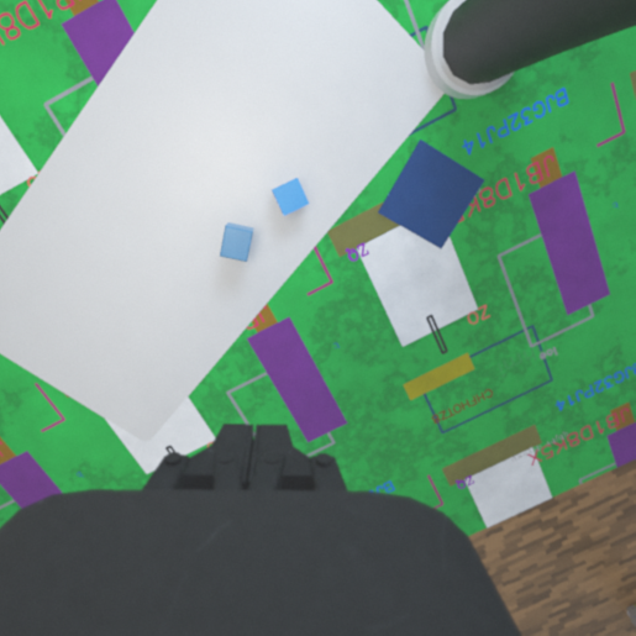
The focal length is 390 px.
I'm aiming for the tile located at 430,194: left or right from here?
right
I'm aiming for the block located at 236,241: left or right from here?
left
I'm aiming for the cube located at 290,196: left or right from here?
right
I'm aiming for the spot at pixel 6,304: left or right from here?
left
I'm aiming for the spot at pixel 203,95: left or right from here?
left
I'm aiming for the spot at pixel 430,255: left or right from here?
right
